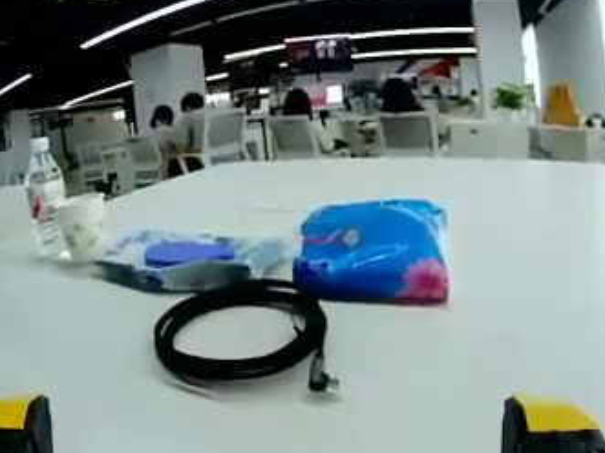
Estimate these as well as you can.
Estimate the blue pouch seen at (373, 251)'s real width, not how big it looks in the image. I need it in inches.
4.6 inches
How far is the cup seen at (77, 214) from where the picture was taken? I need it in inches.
17.6 inches
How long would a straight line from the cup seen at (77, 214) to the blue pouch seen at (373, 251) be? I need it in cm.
35.6 centimeters
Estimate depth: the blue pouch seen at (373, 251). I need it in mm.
309 millimeters
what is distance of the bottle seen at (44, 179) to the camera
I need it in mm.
478 millimeters
